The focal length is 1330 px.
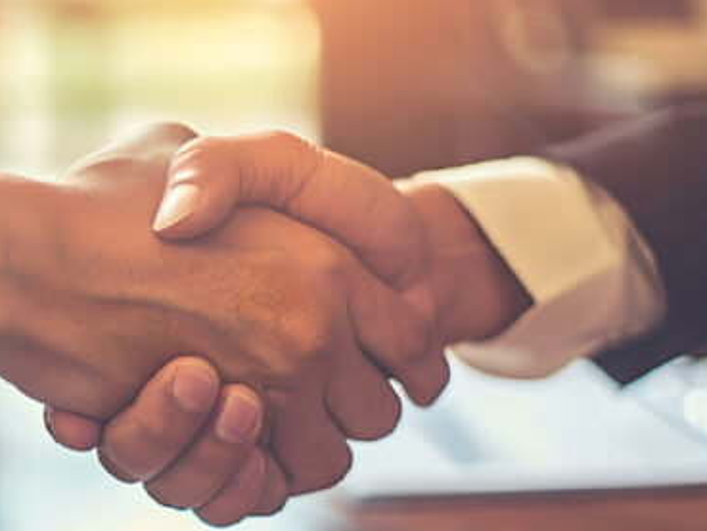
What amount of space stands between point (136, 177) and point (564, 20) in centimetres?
293

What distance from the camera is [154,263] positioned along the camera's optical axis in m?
0.83

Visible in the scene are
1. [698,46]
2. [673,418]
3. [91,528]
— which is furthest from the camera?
[698,46]

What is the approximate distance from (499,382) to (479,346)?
93mm

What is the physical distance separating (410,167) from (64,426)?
2.93 m

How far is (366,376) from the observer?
2.93 feet

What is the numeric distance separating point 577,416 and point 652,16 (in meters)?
2.91

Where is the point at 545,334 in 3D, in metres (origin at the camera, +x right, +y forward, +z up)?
(0.15, 1.03, -0.05)

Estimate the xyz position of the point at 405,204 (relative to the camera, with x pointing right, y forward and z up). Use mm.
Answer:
(37, 962, 44)

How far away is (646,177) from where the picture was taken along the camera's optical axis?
106cm

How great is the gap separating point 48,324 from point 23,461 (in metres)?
0.16

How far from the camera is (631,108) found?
9.74 feet

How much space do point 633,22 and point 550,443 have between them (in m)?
2.94

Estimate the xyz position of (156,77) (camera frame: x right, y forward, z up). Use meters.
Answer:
(-0.54, 3.65, 0.51)

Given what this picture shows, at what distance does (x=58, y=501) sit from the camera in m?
0.83

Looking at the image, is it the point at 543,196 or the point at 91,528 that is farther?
the point at 543,196

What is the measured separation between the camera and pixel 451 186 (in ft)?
3.43

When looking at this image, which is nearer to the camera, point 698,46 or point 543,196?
point 543,196

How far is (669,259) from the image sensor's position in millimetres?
1042

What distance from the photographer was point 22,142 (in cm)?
356

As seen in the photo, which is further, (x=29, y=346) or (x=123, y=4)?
(x=123, y=4)

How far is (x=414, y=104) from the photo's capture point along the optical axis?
3665 mm

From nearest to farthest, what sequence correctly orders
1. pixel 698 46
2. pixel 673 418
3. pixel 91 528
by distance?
pixel 91 528 → pixel 673 418 → pixel 698 46
